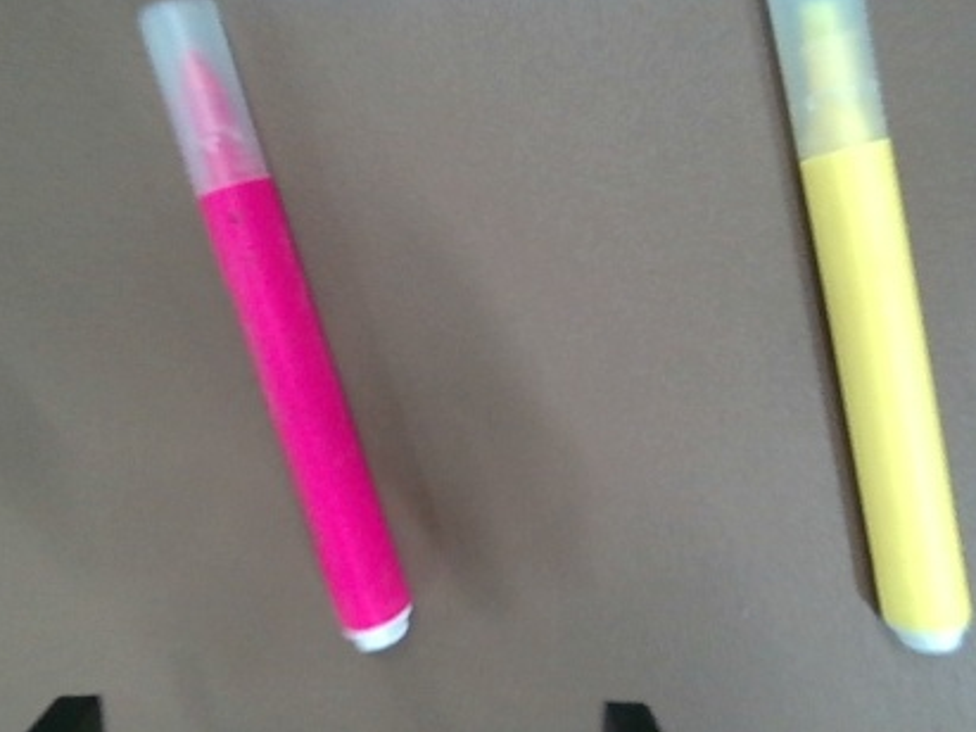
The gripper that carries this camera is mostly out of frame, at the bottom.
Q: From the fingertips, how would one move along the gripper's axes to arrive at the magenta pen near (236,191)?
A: I'd say 0.025 metres to the left, 0.097 metres up and 0.023 metres forward.
